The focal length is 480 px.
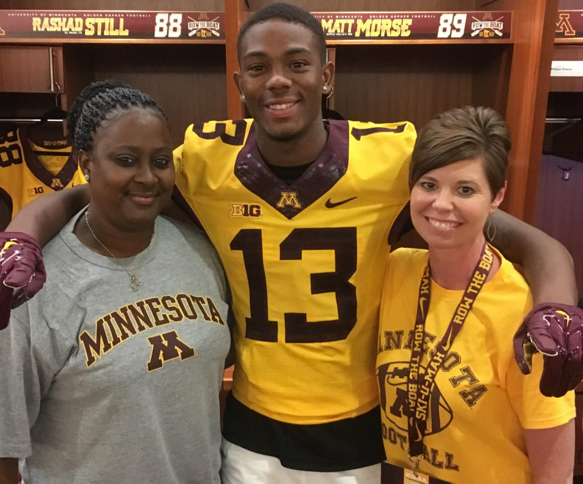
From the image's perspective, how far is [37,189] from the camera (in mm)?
1819

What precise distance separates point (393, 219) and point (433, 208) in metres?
0.21

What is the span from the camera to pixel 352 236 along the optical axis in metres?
1.04

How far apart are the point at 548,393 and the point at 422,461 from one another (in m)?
0.32

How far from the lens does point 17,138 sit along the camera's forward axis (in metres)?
1.82

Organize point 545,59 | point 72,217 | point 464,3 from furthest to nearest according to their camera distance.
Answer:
1. point 464,3
2. point 545,59
3. point 72,217

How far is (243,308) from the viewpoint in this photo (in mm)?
1080

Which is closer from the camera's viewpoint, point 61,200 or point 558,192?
point 61,200

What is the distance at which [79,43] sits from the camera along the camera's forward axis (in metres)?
1.64

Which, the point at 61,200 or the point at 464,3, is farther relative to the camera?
the point at 464,3

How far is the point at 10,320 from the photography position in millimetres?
781

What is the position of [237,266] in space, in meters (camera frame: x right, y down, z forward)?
(-0.12, 0.05, 1.07)

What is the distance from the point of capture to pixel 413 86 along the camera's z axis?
6.48 ft

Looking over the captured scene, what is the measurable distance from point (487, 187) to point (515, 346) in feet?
0.91

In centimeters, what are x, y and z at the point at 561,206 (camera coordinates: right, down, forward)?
(111, -15, 199)

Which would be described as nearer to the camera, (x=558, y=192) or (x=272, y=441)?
(x=272, y=441)

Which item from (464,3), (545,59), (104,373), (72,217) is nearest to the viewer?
(104,373)

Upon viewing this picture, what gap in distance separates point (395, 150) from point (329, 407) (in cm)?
58

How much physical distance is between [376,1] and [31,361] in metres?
1.81

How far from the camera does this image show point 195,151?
1.10 metres

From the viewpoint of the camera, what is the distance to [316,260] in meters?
1.03

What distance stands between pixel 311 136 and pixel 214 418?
63 centimetres

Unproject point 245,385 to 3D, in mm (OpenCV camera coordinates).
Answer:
(-104, 326, 1096)
